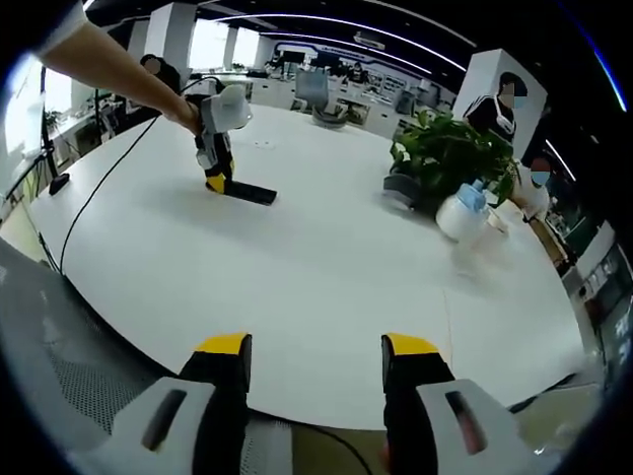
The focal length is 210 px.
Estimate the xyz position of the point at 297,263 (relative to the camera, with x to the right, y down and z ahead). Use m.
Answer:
(-0.028, 0.038, 0.316)

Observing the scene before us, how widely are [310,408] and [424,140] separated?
0.60 m

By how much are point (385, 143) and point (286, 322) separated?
948 millimetres

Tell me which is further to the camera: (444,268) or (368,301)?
(444,268)

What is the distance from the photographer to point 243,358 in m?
0.09

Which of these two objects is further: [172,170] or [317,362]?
[172,170]

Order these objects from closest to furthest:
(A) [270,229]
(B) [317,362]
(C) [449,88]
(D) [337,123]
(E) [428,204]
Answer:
1. (B) [317,362]
2. (A) [270,229]
3. (E) [428,204]
4. (D) [337,123]
5. (C) [449,88]

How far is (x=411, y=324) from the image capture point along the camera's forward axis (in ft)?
0.91

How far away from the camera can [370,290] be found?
30.7 cm

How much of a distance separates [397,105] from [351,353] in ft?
10.87

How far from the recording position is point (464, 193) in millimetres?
401

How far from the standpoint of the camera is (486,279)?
1.279ft

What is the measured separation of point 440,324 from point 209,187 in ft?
1.66

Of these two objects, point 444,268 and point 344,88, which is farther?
point 344,88

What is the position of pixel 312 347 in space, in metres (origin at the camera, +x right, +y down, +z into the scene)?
(-0.004, 0.130, 0.229)

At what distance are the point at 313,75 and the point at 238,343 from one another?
2.69 meters

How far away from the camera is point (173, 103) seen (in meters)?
0.24

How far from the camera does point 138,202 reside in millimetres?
322

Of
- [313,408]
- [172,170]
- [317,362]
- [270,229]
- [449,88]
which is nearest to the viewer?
[313,408]

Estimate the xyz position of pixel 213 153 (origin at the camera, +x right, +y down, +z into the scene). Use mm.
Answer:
(-177, -145, 318)

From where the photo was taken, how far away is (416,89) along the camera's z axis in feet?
11.73

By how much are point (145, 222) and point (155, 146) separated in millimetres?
393

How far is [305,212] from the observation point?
405 millimetres
